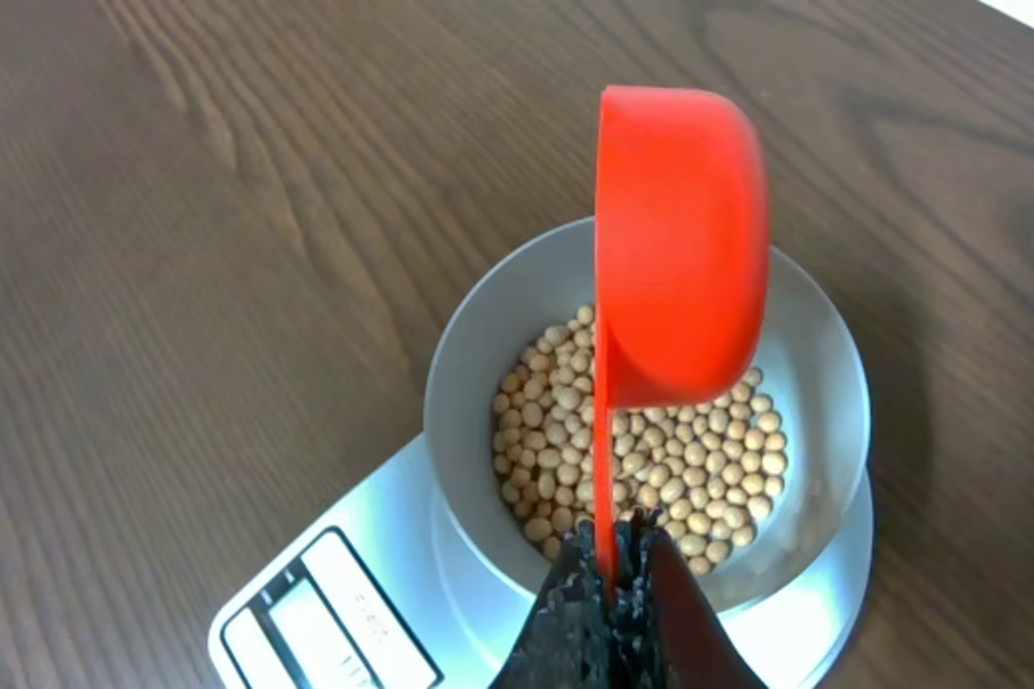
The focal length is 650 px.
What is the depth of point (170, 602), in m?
0.25
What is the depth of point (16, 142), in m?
0.36
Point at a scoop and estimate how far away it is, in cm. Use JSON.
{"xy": [681, 200], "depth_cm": 9.8}
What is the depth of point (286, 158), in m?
0.34
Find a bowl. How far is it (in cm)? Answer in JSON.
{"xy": [531, 292], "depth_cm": 20.9}
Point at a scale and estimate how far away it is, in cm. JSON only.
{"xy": [368, 632], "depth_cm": 21.7}
